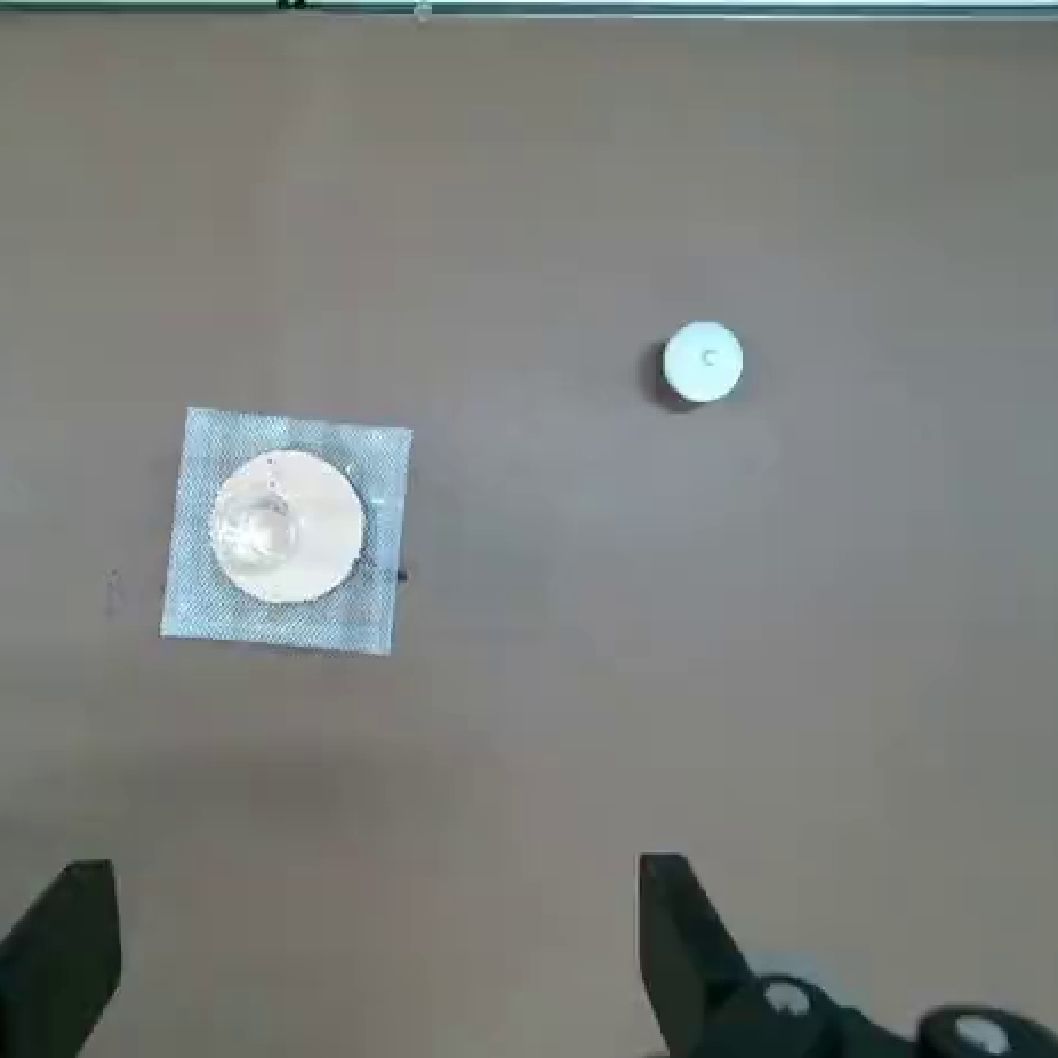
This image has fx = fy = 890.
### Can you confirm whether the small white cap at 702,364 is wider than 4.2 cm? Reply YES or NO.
YES

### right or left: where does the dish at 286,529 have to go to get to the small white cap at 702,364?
right

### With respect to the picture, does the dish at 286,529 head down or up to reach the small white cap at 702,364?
up

